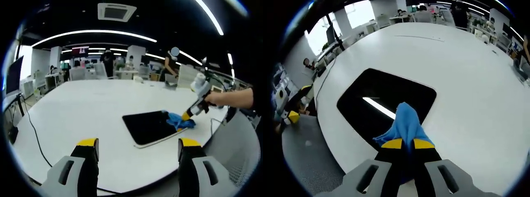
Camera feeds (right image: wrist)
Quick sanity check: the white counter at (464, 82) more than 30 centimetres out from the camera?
No

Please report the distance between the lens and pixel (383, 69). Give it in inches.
9.2 inches

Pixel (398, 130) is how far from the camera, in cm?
11.5 centimetres

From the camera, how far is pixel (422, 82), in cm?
18.6 centimetres

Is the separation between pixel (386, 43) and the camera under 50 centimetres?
Yes

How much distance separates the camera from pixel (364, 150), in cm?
12.8 centimetres

